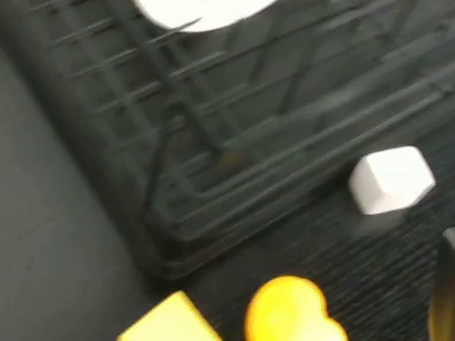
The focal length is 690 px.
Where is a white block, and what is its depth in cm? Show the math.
Position in the image: (391, 177)
Opposite edges: (351, 190), (430, 170)
Size in pixels = sqrt((430 - 351)^2 + (190 - 170)^2) = 81 px
Real size: about 5.1 cm
Distance = focal length * real size / size in pixels = 690 * 5.1 / 81 = 43.4 cm
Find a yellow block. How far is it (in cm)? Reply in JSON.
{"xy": [168, 340], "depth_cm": 34.1}
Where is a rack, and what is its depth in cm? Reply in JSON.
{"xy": [263, 109], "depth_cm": 47.6}
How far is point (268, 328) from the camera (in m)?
0.363
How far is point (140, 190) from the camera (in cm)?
39.8
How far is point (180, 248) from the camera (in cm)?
38.5
